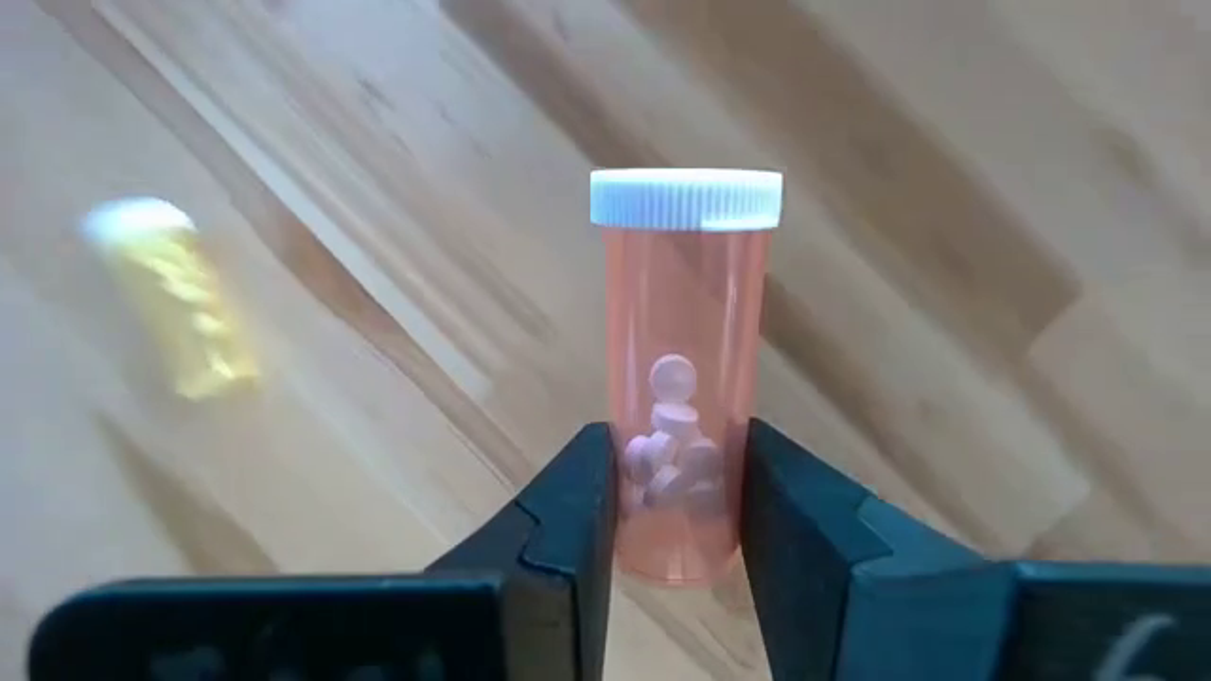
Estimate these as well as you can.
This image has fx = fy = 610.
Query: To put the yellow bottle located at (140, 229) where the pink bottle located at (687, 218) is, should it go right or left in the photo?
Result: right
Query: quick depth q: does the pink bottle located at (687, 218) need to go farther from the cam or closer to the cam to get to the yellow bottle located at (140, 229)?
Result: farther
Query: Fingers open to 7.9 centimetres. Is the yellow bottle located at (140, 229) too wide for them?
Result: no
